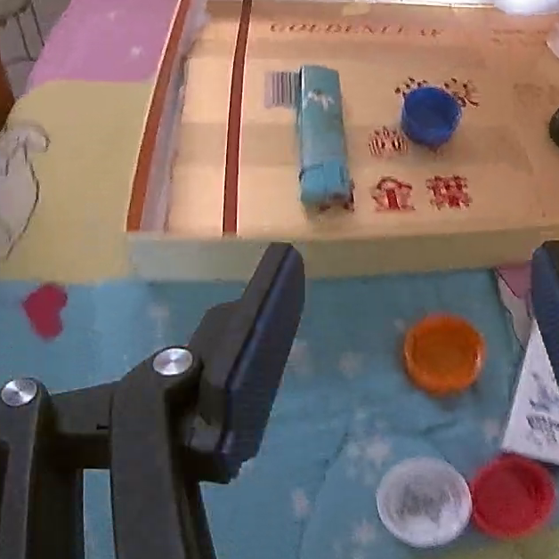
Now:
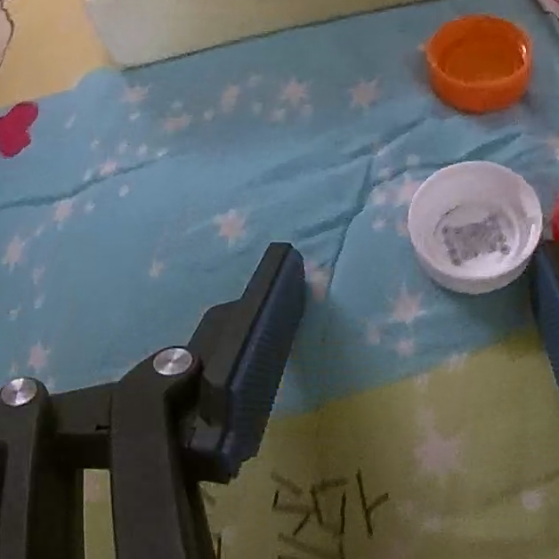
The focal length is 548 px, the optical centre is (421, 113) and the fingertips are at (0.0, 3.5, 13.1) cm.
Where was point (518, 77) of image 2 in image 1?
[470, 375]
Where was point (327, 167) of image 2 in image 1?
[315, 421]
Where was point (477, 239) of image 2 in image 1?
[421, 507]
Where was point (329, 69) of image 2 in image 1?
[324, 333]
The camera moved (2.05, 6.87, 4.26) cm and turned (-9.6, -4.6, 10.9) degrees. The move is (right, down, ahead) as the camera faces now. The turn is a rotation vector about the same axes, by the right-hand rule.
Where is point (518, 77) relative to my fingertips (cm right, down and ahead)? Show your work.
Match in image 1: (470, 375)
Lens distortion: too large to triangulate
Depth by eye ≈ 15.0 cm
Right of the camera = (x − centre x) × depth / focal length = (518 − 421) × 15.0 / 548 = 2.7 cm
Down from the camera = (y − centre y) × depth / focal length = (77 − 113) × 15.0 / 548 = -1.0 cm
Offset = (right, down, depth) − fingertips = (2.7, -1.0, 15.0) − (0.0, 3.5, 13.1) = (2.7, -4.5, 1.9) cm
Is that point where the fingertips would close? no
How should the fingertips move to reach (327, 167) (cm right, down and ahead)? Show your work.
Match in image 1: (315, 421)
Lens distortion: too large to triangulate
Depth by eye ≈ 14.4 cm
Right of the camera = (x − centre x) × depth / focal length = (327 − 421) × 14.4 / 548 = -2.5 cm
Down from the camera = (y − centre y) × depth / focal length = (167 − 113) × 14.4 / 548 = 1.4 cm
Offset = (right, down, depth) − fingertips = (-2.5, 1.4, 14.4) − (0.0, 3.5, 13.1) = (-2.5, -2.1, 1.3) cm
Is that point where the fingertips would close? no
